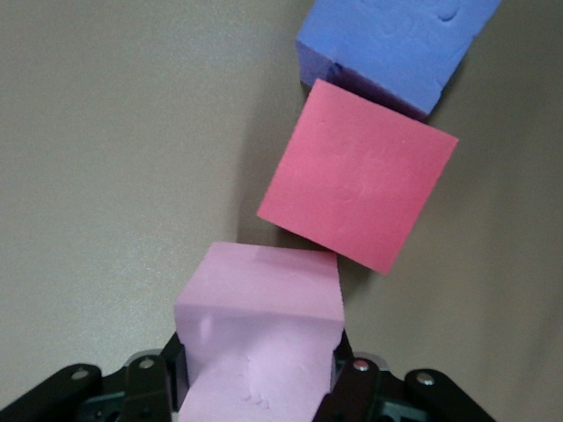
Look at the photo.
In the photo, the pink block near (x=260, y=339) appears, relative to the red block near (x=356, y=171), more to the left.
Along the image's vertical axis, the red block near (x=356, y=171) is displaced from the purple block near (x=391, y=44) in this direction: down.
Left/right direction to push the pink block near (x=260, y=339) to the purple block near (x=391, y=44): right.
